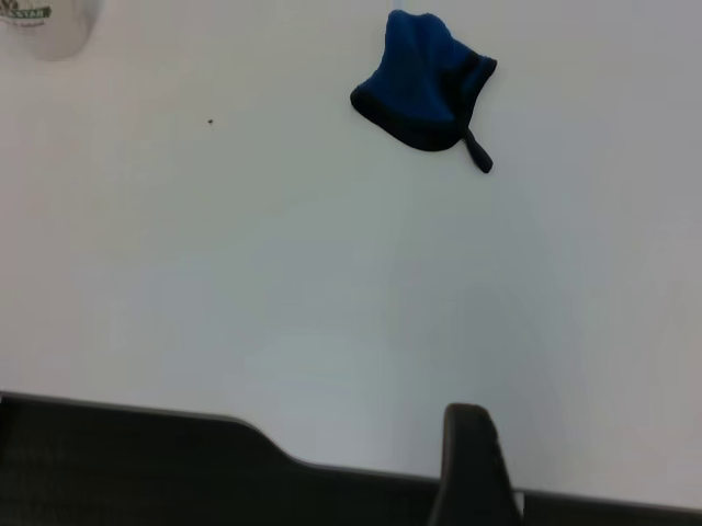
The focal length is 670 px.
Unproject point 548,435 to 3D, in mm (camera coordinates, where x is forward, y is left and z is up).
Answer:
(451, -137, -112)

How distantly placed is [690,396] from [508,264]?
15.1 cm

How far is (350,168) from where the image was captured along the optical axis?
537 millimetres

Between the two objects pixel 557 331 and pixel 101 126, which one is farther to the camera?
pixel 101 126

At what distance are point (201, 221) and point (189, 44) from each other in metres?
0.177

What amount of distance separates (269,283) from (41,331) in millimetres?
165

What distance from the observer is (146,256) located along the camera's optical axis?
0.506 metres

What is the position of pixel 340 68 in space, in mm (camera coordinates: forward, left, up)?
(577, 4, 173)

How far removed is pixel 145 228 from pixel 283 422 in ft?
0.610

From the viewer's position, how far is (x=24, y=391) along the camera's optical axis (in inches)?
18.28

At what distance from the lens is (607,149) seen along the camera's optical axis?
543 mm

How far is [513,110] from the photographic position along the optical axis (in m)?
0.559

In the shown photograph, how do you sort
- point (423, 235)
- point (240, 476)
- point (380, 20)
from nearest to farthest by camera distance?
point (240, 476)
point (423, 235)
point (380, 20)

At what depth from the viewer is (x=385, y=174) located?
0.534 metres

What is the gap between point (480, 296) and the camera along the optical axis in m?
0.492

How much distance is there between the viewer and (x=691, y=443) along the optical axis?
44.9 centimetres

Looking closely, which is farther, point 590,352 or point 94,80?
point 94,80

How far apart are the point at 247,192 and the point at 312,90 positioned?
111 millimetres

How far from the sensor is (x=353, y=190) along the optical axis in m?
0.529

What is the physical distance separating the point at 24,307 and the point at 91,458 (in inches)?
4.91

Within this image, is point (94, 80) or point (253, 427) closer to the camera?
point (253, 427)

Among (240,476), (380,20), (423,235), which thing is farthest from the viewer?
(380,20)

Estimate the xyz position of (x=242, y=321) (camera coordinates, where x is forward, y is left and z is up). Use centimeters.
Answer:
(48.4, 7.4, -3.8)
